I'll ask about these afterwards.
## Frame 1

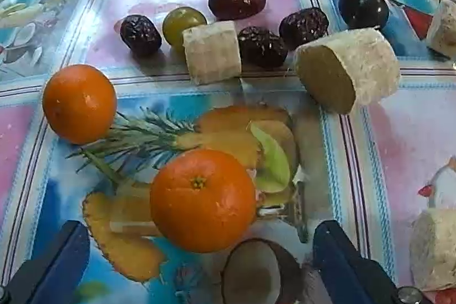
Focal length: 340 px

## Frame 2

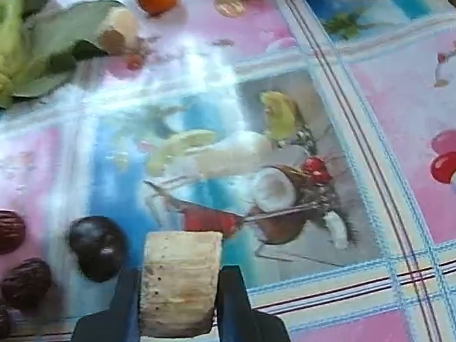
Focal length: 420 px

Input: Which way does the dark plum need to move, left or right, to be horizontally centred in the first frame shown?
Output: left
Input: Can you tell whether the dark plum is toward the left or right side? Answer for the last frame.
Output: left
